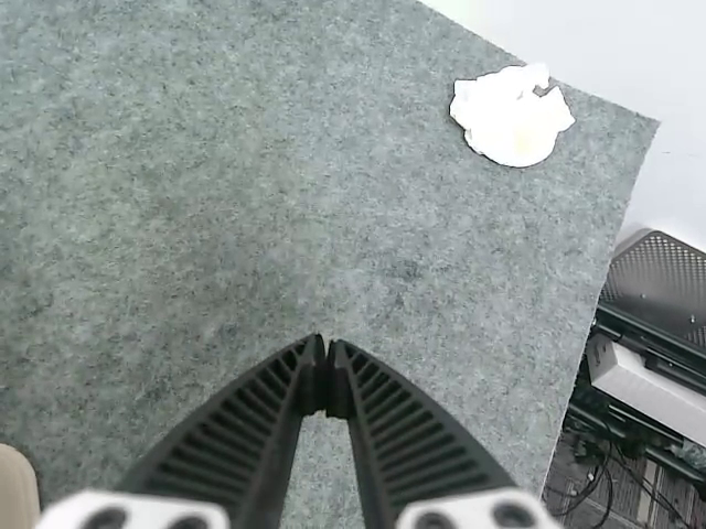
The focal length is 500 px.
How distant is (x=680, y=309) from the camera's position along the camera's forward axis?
976mm

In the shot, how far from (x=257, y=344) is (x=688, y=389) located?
3.645 ft

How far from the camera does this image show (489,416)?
0.232m

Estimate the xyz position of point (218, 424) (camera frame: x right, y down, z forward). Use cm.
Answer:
(-2.4, 3.2, 9.6)

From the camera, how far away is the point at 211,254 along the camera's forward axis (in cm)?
23.6

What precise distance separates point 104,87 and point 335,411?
22.4cm

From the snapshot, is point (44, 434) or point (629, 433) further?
point (629, 433)

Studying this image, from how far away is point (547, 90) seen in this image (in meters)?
0.328

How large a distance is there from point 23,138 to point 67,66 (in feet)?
0.158

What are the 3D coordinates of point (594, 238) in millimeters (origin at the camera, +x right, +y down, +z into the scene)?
(141, -12, 287)

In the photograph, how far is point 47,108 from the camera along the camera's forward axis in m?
0.249

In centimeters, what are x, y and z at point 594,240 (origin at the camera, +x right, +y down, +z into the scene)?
(14.1, -1.0, 28.7)

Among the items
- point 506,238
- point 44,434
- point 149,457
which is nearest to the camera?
point 149,457

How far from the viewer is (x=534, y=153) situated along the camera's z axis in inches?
11.92

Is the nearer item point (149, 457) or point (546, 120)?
point (149, 457)

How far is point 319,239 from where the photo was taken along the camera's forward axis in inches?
9.87

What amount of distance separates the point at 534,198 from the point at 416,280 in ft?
0.307

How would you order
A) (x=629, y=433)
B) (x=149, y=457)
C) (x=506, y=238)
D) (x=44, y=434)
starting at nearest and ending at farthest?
(x=149, y=457)
(x=44, y=434)
(x=506, y=238)
(x=629, y=433)

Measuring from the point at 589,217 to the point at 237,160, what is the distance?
20.2 cm

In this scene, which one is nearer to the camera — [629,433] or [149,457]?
[149,457]

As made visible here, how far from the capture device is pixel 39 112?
24.7cm

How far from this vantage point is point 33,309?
0.696ft

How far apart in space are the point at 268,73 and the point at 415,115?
8.8cm
